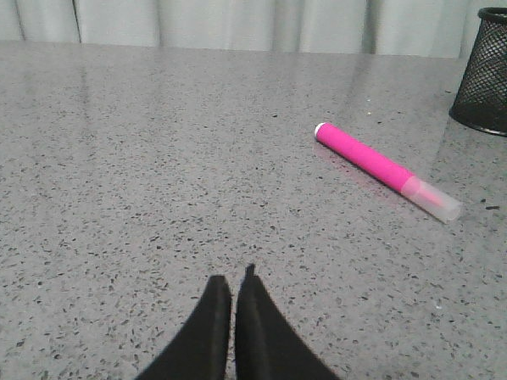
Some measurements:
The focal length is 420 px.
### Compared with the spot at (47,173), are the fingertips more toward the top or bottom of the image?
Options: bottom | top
bottom

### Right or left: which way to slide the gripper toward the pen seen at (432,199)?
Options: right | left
right

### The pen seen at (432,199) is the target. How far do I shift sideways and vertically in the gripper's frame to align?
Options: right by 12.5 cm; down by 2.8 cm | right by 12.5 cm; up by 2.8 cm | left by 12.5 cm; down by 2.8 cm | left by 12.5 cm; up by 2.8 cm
right by 12.5 cm; down by 2.8 cm

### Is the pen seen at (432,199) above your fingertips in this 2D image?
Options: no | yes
yes

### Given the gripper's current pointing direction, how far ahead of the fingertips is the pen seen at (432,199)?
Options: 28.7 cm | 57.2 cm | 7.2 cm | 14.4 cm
14.4 cm

